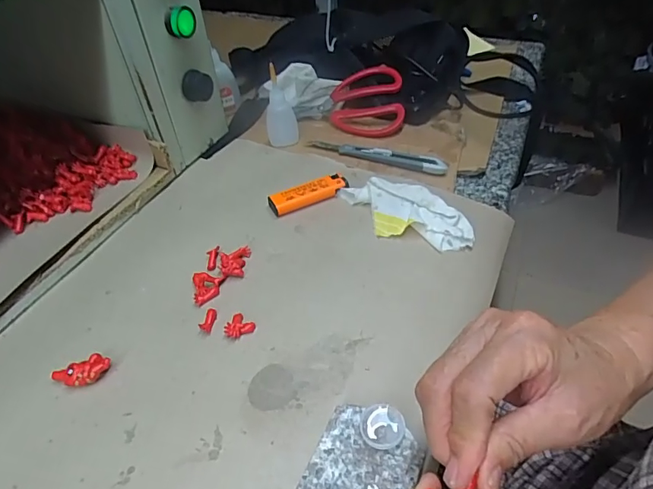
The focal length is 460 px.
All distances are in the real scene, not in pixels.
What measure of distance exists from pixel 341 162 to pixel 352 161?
0.013 m

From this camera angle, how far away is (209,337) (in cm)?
35.4

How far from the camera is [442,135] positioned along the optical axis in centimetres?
53.7

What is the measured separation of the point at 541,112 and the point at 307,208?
4.569ft

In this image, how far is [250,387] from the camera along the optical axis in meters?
0.324

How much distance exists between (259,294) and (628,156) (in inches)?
55.79

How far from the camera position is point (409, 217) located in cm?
41.5

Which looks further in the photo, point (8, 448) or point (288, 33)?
point (288, 33)

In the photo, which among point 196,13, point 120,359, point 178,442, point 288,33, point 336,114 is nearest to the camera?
point 178,442

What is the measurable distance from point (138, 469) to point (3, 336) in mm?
181

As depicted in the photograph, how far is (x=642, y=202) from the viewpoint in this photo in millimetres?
1383

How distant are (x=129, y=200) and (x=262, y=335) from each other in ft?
0.705

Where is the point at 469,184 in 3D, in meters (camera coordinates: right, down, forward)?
(0.153, -0.064, 0.489)

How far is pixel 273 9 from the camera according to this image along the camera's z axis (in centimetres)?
216.1

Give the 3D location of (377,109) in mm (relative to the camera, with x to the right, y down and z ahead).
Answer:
(61, -163, 552)

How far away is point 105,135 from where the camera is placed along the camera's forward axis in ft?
1.635

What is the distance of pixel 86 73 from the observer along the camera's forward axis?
45.3 centimetres

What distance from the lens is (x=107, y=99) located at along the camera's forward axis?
1.536 feet

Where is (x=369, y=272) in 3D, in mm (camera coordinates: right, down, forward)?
(37, 24, 391)

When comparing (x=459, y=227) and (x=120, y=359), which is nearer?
(x=120, y=359)

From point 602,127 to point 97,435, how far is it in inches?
68.61

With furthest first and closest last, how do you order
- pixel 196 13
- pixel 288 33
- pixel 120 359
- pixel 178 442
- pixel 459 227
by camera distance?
pixel 288 33
pixel 196 13
pixel 459 227
pixel 120 359
pixel 178 442
